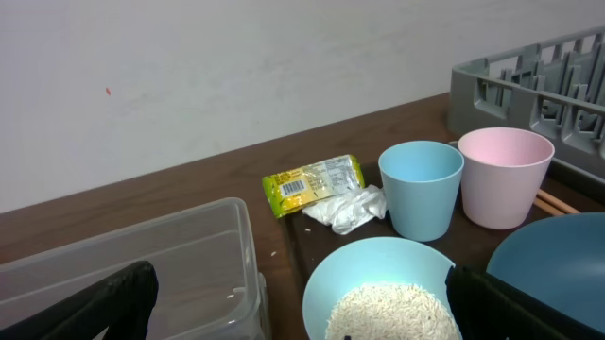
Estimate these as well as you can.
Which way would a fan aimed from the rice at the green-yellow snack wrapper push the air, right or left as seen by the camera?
left

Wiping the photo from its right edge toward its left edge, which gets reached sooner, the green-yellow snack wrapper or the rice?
the rice

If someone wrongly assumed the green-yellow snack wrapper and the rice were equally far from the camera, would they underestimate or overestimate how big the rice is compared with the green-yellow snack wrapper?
overestimate

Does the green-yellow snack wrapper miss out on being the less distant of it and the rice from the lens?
yes

